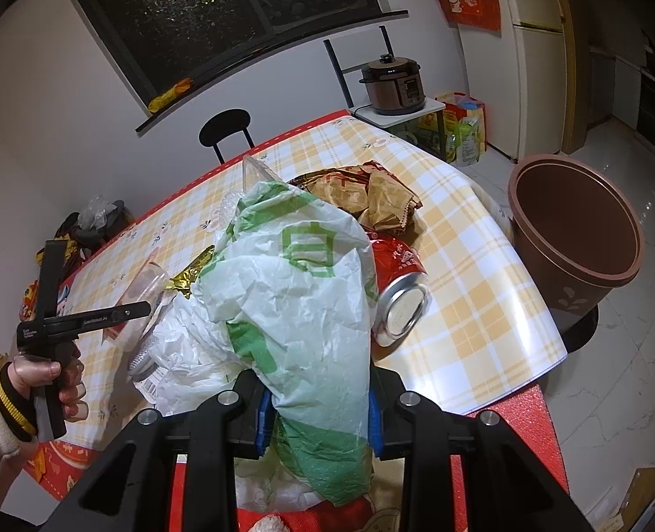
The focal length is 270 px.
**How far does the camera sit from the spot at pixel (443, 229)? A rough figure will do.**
About 0.25 metres

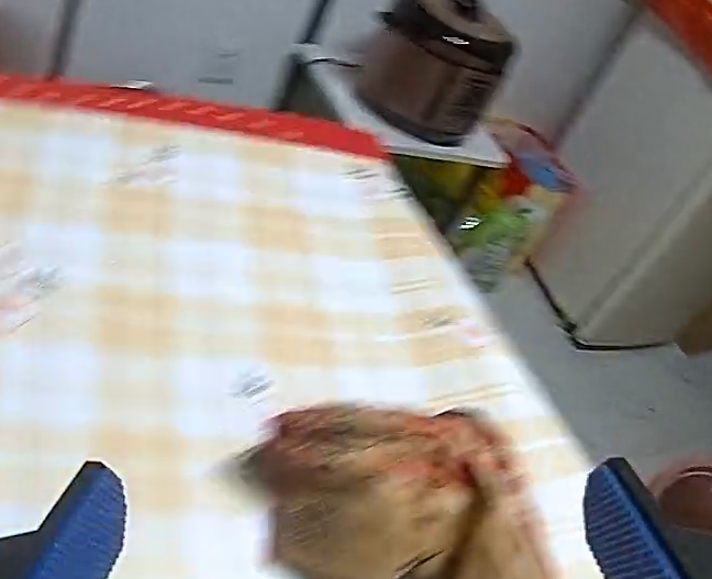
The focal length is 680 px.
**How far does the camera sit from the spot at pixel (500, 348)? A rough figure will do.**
About 0.47 metres

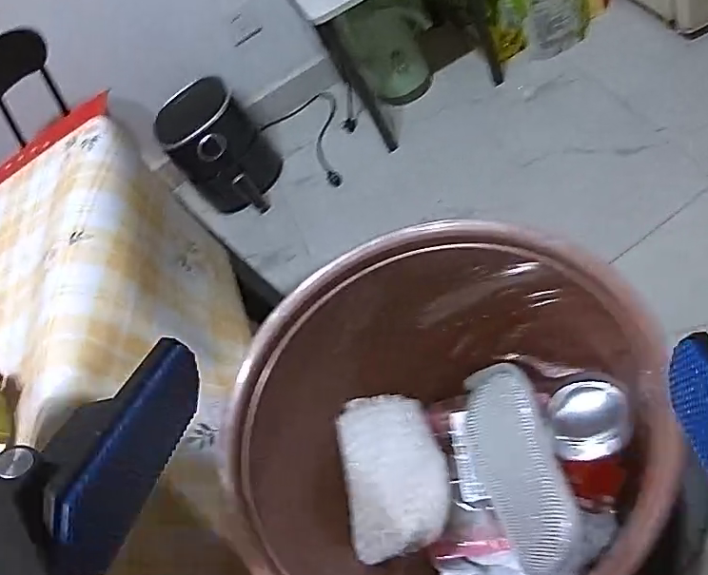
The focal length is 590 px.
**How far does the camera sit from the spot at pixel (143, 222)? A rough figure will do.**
About 0.51 metres

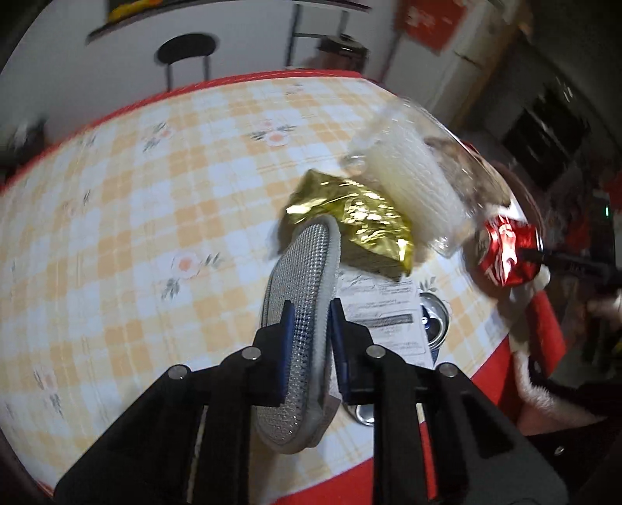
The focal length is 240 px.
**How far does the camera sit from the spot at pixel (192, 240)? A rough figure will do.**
About 0.22 metres

